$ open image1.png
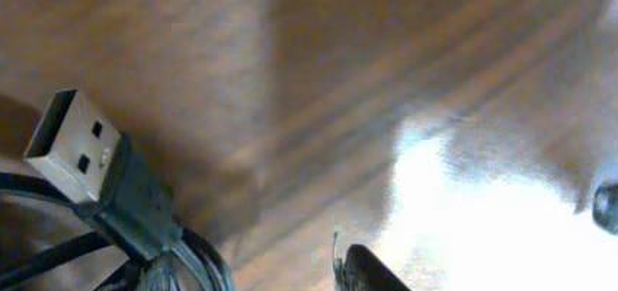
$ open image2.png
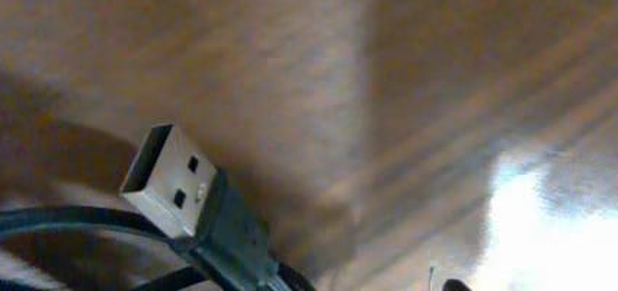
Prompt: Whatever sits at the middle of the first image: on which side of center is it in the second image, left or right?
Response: right

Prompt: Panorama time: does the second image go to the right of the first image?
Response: no

